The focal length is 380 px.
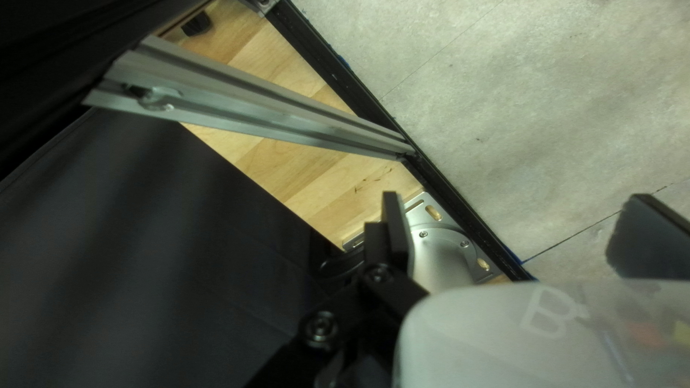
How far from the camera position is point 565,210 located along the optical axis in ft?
1.505

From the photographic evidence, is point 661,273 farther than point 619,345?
Yes

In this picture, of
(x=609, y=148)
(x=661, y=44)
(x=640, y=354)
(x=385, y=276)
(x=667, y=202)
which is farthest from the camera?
(x=667, y=202)

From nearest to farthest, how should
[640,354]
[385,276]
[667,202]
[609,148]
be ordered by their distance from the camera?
[640,354] < [385,276] < [609,148] < [667,202]

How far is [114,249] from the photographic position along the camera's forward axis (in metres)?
0.368

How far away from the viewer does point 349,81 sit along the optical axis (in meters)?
0.343

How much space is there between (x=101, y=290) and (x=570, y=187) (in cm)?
49.5

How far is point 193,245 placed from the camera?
16.61 inches

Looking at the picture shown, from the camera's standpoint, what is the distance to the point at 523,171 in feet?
1.388

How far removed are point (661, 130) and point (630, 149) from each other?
0.032 metres

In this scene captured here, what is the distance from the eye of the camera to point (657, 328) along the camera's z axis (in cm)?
7.1

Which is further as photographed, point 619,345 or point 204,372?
point 204,372

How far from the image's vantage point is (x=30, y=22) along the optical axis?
92 mm

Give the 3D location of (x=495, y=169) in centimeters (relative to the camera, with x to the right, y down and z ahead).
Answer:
(16.4, -2.8, 42.0)

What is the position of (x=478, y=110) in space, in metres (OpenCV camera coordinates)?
(0.130, -0.083, 0.376)

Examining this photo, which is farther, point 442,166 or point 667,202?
point 667,202

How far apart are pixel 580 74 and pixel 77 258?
0.490 m

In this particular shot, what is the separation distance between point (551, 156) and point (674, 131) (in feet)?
0.404

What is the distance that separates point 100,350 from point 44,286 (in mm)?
70

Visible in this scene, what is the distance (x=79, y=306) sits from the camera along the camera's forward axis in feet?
1.071

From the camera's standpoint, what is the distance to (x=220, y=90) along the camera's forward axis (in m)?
0.147

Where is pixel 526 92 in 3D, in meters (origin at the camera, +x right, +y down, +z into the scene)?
(0.173, -0.098, 0.367)

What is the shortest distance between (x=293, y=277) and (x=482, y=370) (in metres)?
0.464
